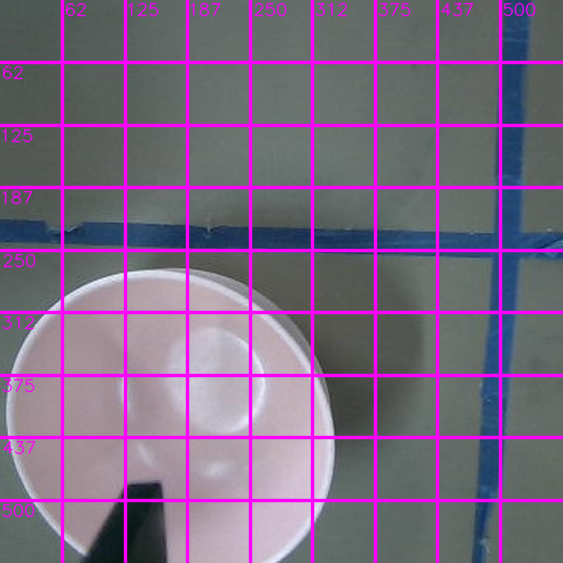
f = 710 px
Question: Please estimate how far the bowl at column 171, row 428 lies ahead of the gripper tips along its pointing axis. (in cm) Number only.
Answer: 13.3

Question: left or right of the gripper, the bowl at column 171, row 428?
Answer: left

